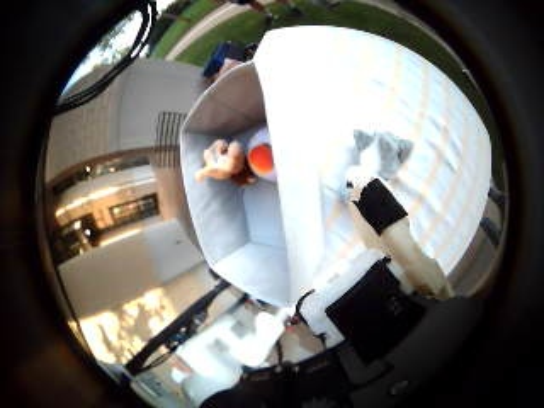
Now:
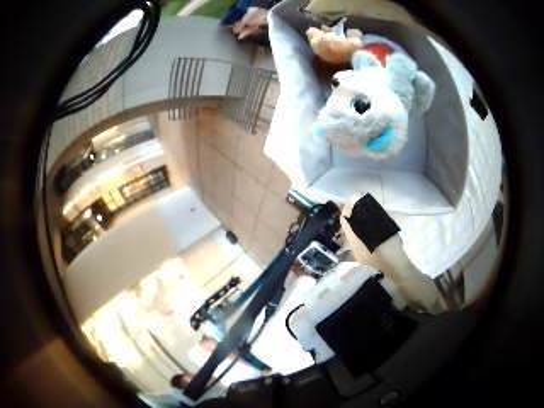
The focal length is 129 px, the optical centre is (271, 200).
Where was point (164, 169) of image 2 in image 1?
[154, 196]
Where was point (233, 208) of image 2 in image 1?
hidden
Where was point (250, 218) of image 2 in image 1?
hidden
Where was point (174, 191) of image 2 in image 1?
[162, 220]
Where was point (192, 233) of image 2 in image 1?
[176, 266]
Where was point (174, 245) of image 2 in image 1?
[157, 274]
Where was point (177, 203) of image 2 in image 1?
[164, 233]
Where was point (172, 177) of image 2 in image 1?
[162, 206]
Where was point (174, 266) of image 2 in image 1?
[156, 295]
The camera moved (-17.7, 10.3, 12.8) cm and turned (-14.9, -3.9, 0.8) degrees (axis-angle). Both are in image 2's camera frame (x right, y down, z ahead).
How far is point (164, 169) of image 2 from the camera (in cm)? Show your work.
Match in image 1: (154, 196)
Lens distortion: too large to triangulate
Estimated depth ≈ 410.7 cm
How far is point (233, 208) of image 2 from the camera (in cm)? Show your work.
Match in image 1: hidden, so can't triangulate
Estimated depth ≈ 239.6 cm
